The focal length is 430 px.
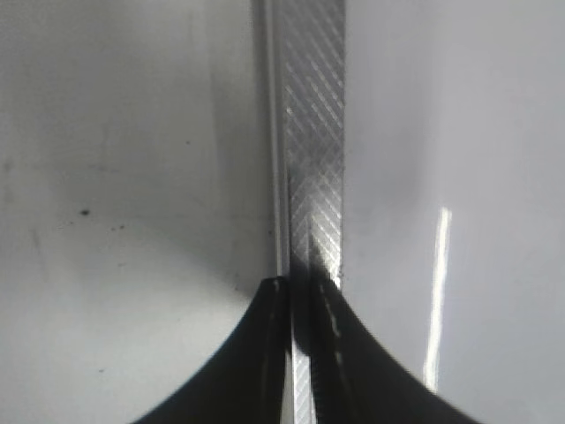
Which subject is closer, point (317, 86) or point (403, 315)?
point (317, 86)

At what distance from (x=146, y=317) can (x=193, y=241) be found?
0.03 meters

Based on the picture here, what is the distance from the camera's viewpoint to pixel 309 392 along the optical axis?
127mm

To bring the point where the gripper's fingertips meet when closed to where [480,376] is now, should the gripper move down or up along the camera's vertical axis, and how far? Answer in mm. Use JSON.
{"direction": "down", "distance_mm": 36}

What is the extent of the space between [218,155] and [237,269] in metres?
0.04

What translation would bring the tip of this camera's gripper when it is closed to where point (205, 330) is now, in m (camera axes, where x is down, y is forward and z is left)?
(0.008, 0.022, 0.028)

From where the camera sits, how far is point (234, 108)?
12.3 centimetres

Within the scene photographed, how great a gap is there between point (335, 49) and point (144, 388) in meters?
0.12

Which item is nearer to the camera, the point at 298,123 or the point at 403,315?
the point at 298,123

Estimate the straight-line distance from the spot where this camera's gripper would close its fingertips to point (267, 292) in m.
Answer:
0.02

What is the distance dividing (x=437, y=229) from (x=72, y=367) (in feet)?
0.41

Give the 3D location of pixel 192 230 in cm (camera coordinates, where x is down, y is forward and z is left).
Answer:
(1.0, 13.1, 2.7)

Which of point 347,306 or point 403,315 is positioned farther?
point 403,315

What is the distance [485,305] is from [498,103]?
0.243 ft

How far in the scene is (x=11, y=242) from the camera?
0.390 ft

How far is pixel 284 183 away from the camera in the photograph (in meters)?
0.11

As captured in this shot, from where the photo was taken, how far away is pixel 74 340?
131 millimetres

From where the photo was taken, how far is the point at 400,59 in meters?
0.13

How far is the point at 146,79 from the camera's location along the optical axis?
0.12m

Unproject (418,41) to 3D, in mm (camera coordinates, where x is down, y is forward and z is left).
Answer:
(-45, 127, -40)

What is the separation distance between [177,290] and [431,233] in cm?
8.6

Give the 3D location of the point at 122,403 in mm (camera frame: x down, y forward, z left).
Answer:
(66, 142, 52)

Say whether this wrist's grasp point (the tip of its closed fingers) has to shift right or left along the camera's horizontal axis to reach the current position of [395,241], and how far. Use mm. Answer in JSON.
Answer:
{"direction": "right", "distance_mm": 35}

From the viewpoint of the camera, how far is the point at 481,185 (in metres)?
0.15

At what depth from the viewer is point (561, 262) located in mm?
167
